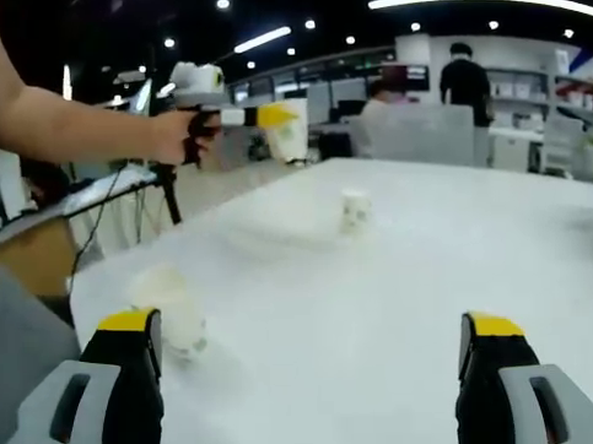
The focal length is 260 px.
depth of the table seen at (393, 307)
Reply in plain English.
Along the camera's viewing axis, the table seen at (393, 307) is 30.6 cm out.
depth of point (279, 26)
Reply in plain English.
Along the camera's viewing axis, point (279, 26) is 372.1 cm out.
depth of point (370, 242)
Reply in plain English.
Along the camera's viewing axis, point (370, 242) is 46.9 cm out.
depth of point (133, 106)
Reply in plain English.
Along the camera's viewing axis, point (133, 106) is 68.3 cm out.
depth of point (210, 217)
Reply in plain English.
Along the camera's viewing axis, point (210, 217) is 68.5 cm out.
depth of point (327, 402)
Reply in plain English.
Along the camera's viewing axis, point (327, 402) is 20.0 cm out.
